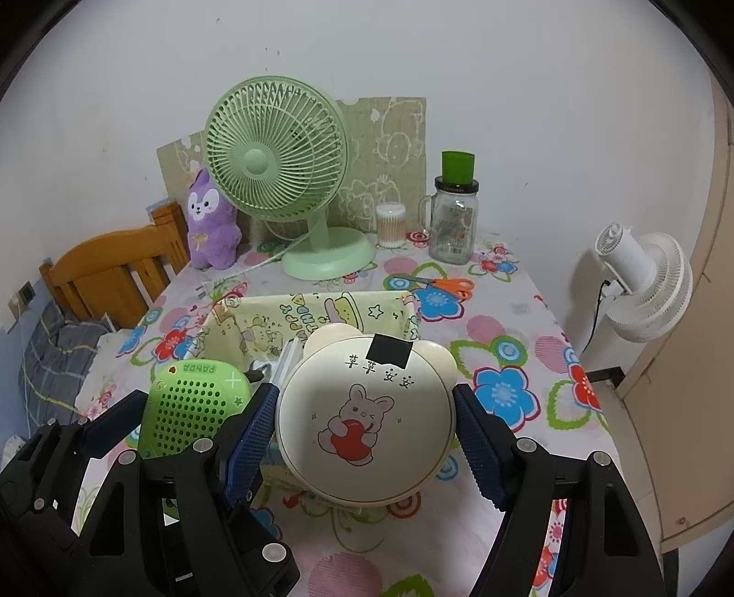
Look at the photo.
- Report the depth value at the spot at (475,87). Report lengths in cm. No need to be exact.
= 37
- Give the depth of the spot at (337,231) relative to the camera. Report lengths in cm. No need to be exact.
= 53
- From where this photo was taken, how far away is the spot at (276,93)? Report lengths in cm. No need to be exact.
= 24
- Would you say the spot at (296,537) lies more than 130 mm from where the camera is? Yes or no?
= yes
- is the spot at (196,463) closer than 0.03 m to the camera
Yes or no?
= no
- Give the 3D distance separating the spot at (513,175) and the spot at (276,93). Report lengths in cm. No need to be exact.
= 48
